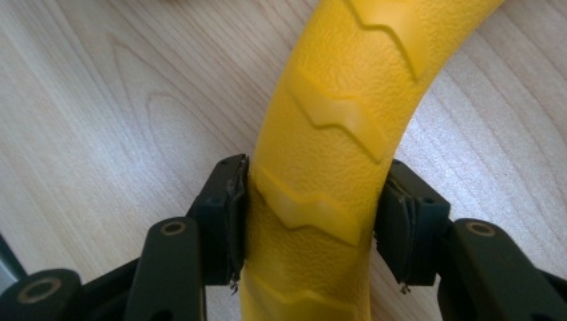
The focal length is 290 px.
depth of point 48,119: 13.2 cm
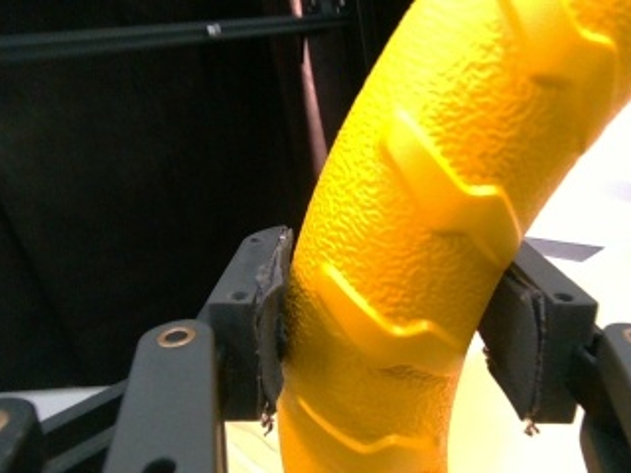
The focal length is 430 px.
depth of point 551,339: 6.8 cm
